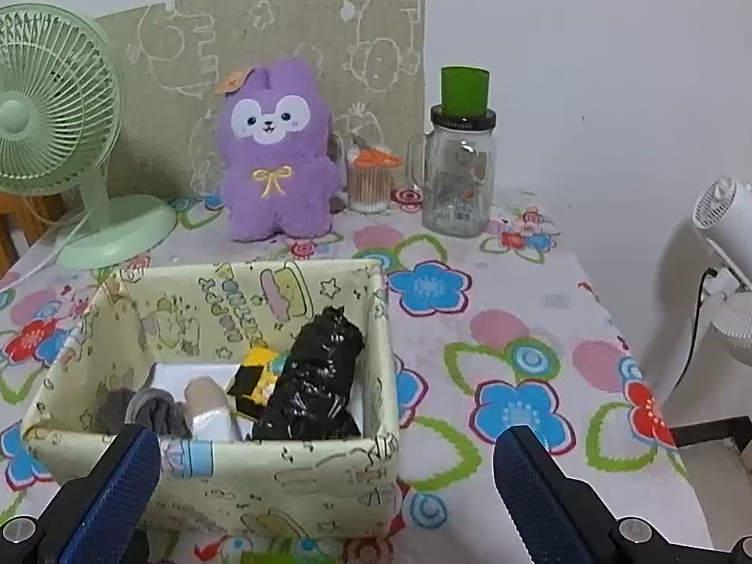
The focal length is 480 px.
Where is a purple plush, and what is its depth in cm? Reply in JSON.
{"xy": [280, 176], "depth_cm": 50.3}
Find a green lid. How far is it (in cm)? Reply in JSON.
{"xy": [464, 84], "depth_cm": 42.9}
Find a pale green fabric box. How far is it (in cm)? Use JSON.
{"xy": [181, 312], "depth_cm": 33.3}
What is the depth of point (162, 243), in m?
0.555
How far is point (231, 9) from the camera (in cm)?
50.3
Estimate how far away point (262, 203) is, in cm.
51.0
